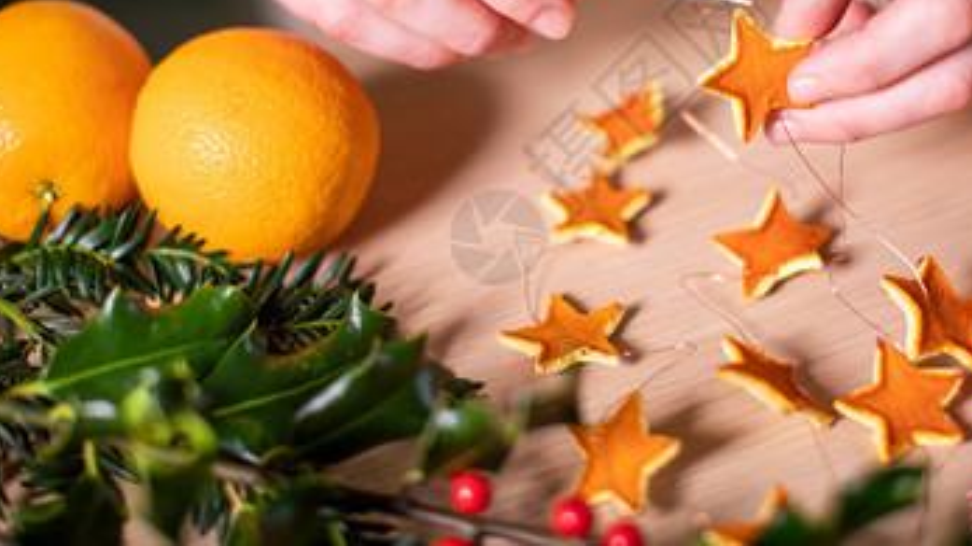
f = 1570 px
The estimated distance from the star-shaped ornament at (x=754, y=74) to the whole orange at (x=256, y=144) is 5.9 inches.
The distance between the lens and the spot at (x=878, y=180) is 20.0 inches.
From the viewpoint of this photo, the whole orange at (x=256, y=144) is 18.4 inches away.
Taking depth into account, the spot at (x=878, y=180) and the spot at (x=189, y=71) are 8.7 inches apart.
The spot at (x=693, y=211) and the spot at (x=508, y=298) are 2.7 inches apart.
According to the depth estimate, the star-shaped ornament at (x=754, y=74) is 18.4 inches from the camera.
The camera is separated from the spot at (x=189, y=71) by 18.9 inches.
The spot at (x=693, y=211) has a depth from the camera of 20.1 inches.
